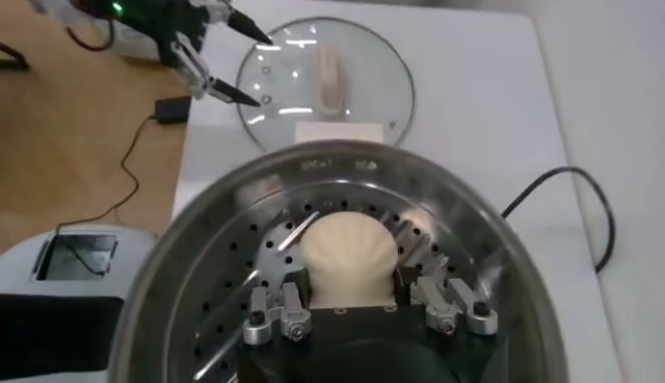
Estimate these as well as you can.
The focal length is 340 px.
Query: Tell me the distance from the viewpoint to the surface at (369, 200).
[1] 330mm
[2] 521mm
Result: 1
Query: Distance of the surface at (311, 44) from the lens?
[1] 2641mm
[2] 559mm
[3] 1215mm
Result: 2
Query: Tell which is farther away: the surface at (20, 195) or the surface at (44, 311).
[1] the surface at (44, 311)
[2] the surface at (20, 195)
Result: 2
Query: Can you tell if the surface at (394, 172) is more than 200mm away from the camera?
[1] No
[2] Yes
Result: 2
Query: Quick sanity check: the surface at (376, 147) more than 200mm out from the camera?
[1] No
[2] Yes
Result: 2
Query: What's the camera's distance to the surface at (583, 52)?
[1] 1788mm
[2] 959mm
[3] 515mm
Result: 3
